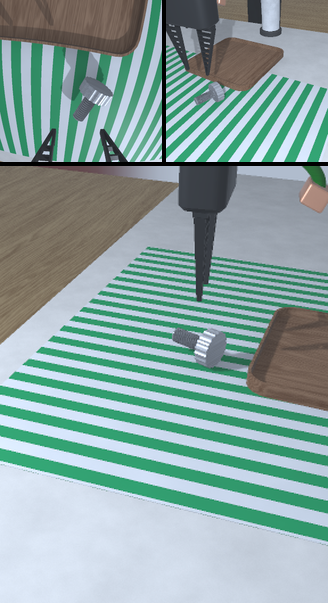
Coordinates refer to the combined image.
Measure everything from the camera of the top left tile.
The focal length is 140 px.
Give me the depth of the bolt at pixel column 92, row 94.
Answer: 177 mm.
If you measured from the camera, how much farther would the point at column 59, row 125 be than the point at column 125, row 67?
Answer: 40 mm.
How far is the point at column 140, row 4 away from the point at column 125, row 67?
Answer: 102 mm.
